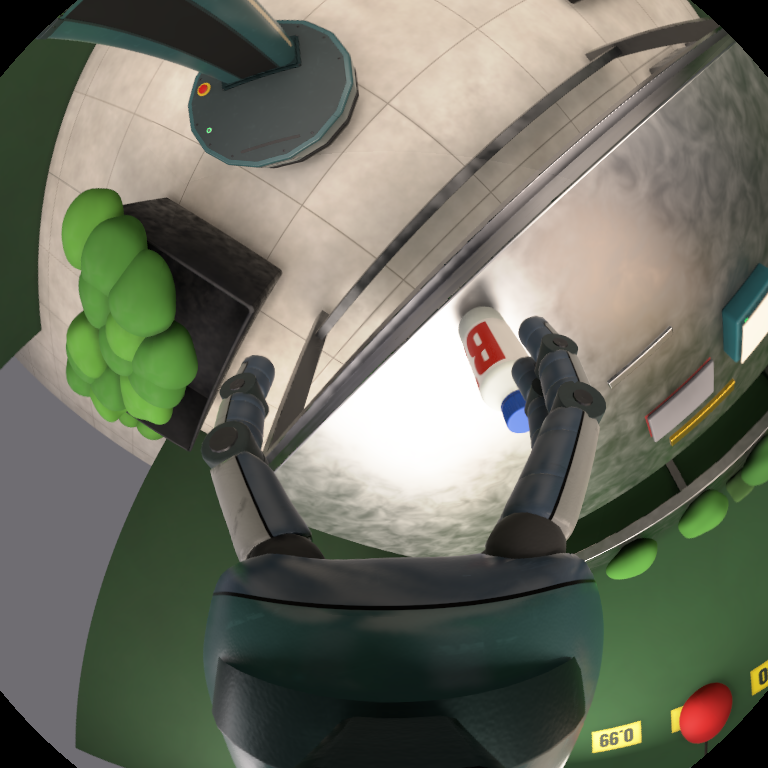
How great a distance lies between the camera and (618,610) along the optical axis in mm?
901

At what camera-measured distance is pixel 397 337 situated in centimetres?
36.8

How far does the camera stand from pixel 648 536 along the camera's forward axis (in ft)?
2.99

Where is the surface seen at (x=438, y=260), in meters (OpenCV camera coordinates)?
(0.214, -0.486, 1.082)

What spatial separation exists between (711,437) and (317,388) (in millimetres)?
2309

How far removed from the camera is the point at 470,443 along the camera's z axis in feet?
1.51

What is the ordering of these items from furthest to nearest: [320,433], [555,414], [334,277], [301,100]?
[334,277] > [301,100] > [320,433] > [555,414]

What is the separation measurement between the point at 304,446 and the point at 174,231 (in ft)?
2.99

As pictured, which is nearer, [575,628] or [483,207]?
[575,628]

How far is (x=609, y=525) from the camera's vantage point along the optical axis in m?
1.26

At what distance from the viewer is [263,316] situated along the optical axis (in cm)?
124.1

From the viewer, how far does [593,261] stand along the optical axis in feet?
0.87

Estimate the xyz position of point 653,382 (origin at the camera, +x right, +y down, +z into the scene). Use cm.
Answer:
(48.3, -0.3, 37.5)

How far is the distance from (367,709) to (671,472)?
1945mm

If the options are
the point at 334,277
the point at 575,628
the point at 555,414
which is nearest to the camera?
the point at 575,628

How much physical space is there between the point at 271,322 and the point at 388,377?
1.06m

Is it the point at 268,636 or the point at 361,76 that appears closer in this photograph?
the point at 268,636

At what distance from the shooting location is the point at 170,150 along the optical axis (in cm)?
71.2

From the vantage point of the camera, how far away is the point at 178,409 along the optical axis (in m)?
1.37

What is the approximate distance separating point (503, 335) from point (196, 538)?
1.85 metres

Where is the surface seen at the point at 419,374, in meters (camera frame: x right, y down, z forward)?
(0.045, -0.012, 0.374)

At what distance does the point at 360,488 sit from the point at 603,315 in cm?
50.7
